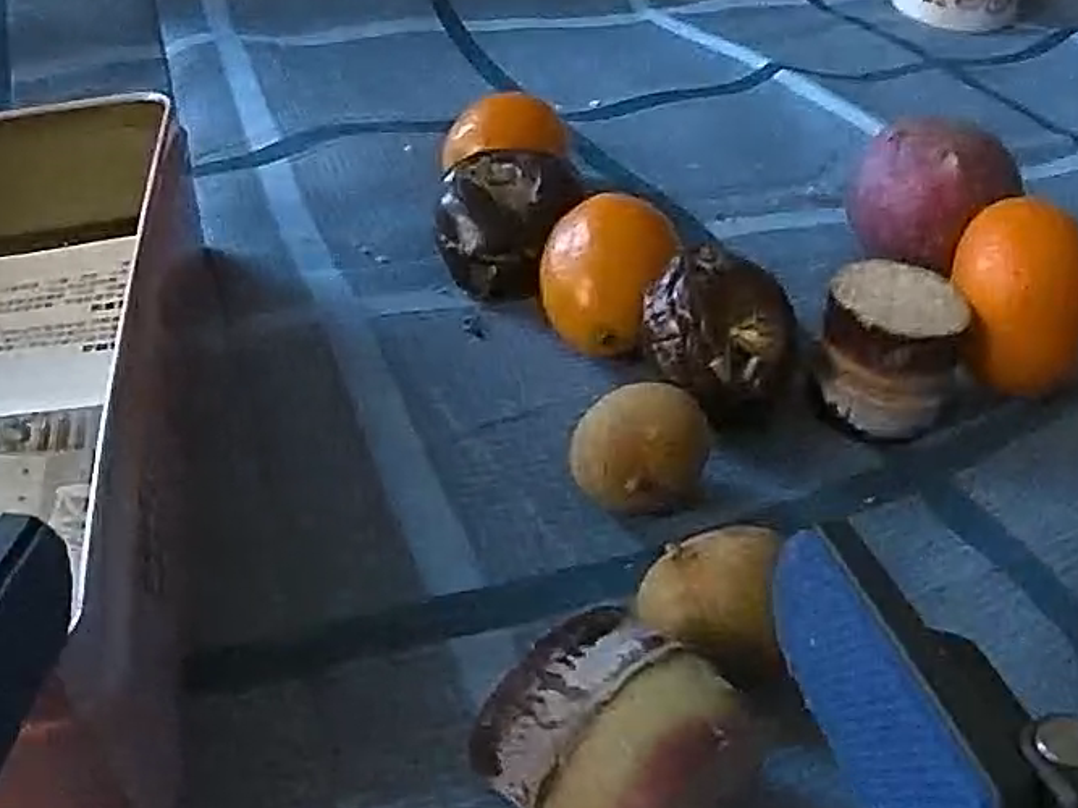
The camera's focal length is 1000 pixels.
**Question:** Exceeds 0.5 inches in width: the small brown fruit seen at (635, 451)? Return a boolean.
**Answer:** True

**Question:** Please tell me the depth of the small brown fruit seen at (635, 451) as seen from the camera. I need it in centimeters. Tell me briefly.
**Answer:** The distance between the lens and the small brown fruit seen at (635, 451) is 18.1 centimeters.

